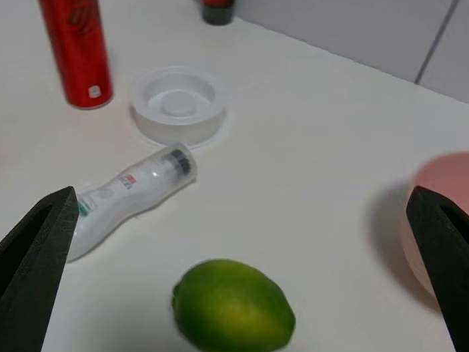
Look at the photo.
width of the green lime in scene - 0.079 metres
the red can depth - 0.456 metres
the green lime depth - 0.276 metres
